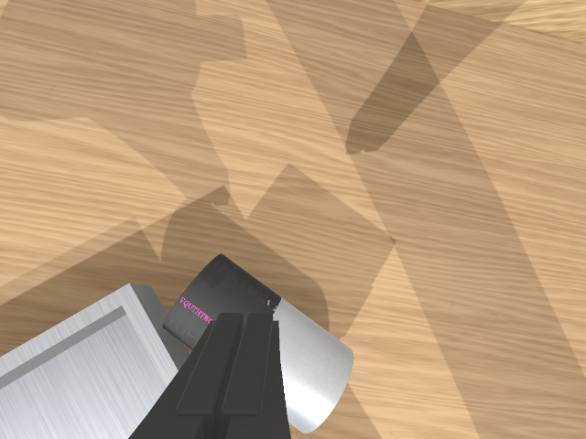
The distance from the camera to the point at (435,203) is 6.4 inches.
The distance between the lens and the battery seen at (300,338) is 4.3 inches.
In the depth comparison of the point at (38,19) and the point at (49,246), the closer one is the point at (49,246).
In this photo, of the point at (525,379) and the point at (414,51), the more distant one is the point at (414,51).
